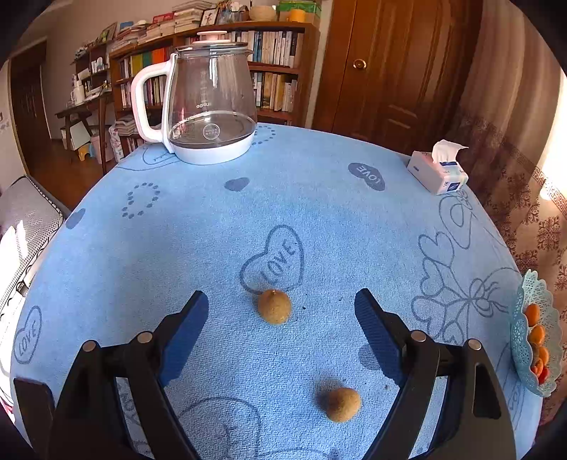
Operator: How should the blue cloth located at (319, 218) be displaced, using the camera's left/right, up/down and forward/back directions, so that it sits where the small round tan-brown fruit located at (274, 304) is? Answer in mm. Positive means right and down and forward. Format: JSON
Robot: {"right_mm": -50, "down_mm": 71, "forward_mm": -96}
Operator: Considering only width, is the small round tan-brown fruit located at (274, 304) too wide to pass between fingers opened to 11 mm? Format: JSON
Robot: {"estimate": true}
